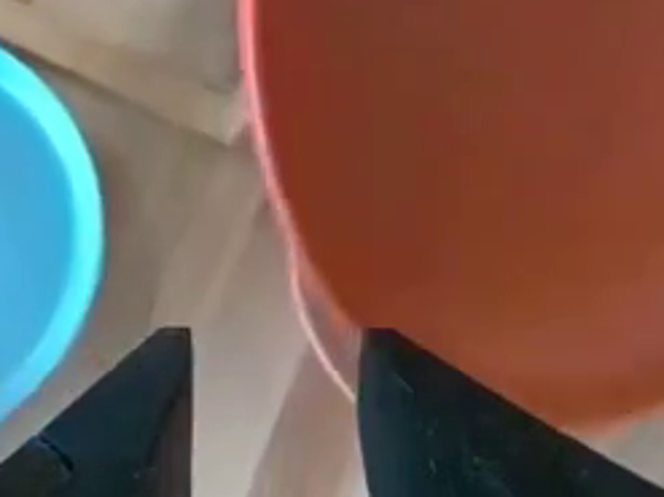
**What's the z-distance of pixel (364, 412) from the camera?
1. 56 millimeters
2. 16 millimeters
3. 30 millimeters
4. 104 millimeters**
4

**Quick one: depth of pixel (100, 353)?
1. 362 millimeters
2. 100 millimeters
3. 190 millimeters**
1

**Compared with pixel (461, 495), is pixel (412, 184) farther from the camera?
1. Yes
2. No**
1

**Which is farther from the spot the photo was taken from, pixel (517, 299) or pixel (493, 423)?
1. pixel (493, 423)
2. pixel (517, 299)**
2

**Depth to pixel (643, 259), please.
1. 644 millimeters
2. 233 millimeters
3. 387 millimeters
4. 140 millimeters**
2

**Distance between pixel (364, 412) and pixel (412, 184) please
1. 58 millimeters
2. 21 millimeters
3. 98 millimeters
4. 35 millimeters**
3

